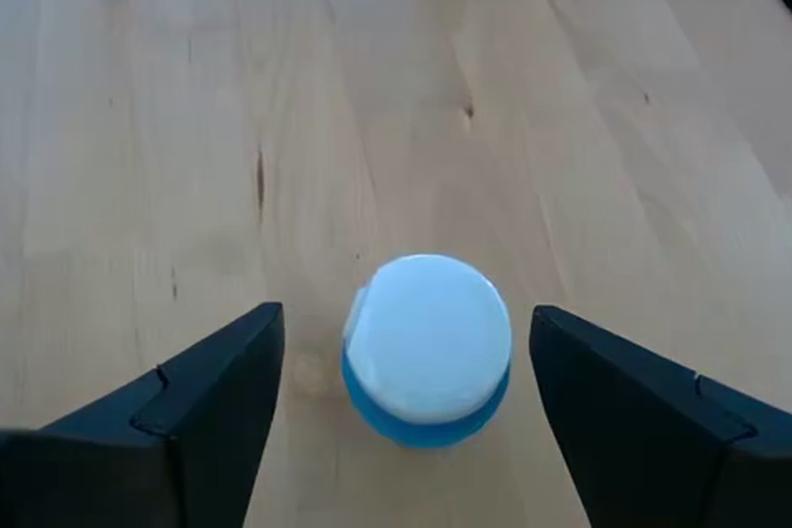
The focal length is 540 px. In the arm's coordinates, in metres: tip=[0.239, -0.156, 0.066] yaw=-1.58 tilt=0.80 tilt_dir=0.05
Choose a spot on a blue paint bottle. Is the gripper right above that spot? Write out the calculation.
Blue paint bottle: at (425, 347)
Going straight down, the gripper lands at: (406, 327)
Gap right in the image ≈ 0.003 m
Gap up in the image ≈ -0.009 m
Image right, in the arm's axes = (cos(yaw), sin(yaw)) = (cos(-1.58), sin(-1.58)) = (-0.009, -1.000)
Image up, in the arm's axes = (-sin(yaw), cos(yaw)) = (1.000, -0.009)
Move = gap right * image right + gap up * image up = 0.003 * (-0.009, -1.000) + (-0.009) * (1.000, -0.009) = (-0.009, -0.003) m
New position = tip + move = (0.239, -0.156) + (-0.009, -0.003) = (0.230, -0.159) m
Length of the move = sqrt((-0.009)^2 + (-0.003)^2) = 0.009 m
Lined up (within 0.02 m)? 0.009 < 0.02, so yes
